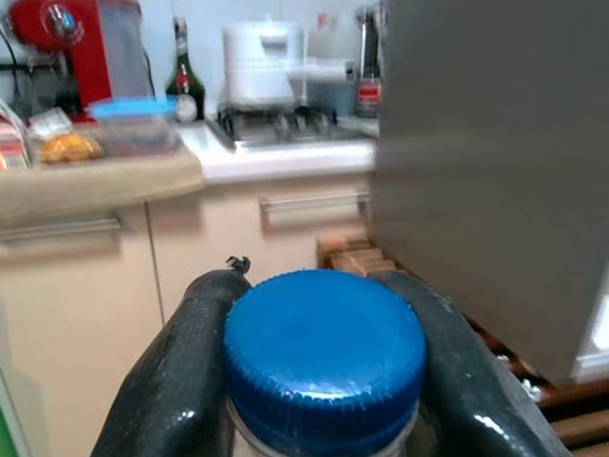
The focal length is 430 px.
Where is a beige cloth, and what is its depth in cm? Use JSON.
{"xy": [100, 185], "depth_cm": 62.9}
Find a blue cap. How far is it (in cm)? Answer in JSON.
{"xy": [324, 344], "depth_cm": 6.4}
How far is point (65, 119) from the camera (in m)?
0.88
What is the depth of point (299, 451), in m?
0.06
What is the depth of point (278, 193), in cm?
73.4
